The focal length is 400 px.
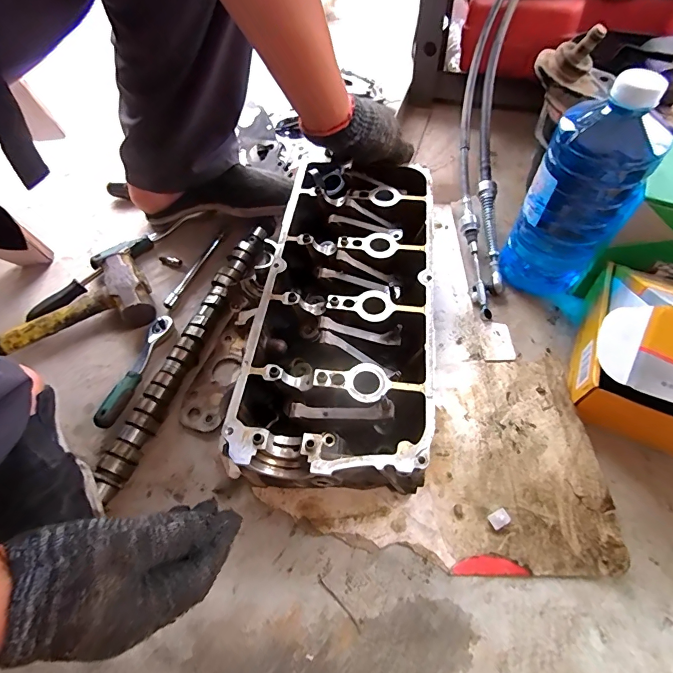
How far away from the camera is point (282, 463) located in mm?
328

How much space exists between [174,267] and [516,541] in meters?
0.55

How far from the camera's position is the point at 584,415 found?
43.0 cm

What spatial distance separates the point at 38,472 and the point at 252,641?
9.46 inches

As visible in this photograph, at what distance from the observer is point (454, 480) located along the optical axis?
0.42 metres

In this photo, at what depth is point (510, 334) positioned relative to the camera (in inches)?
20.15

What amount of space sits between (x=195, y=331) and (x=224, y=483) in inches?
7.36

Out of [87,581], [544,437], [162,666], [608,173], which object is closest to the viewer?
[87,581]

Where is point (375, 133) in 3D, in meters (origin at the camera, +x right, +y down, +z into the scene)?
(0.044, -0.233, 0.463)

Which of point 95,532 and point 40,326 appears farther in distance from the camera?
point 40,326

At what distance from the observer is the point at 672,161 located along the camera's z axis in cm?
42.7

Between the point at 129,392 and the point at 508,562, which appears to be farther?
the point at 129,392

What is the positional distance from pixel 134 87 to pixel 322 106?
0.753 feet

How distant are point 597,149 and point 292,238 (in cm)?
31.1

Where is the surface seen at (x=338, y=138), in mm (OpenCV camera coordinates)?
(2, -227, 465)

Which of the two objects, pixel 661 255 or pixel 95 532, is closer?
pixel 95 532

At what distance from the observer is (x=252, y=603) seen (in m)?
0.36

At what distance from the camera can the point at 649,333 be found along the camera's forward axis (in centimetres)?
32.1

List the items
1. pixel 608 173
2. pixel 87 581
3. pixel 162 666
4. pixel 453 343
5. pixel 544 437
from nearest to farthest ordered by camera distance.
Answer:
pixel 87 581, pixel 162 666, pixel 608 173, pixel 544 437, pixel 453 343

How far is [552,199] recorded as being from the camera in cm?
43.8

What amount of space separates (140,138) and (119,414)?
35.2 centimetres

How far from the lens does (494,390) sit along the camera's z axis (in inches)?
18.47

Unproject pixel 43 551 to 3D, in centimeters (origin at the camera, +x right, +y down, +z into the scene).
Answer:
(-16.3, 12.0, 22.6)
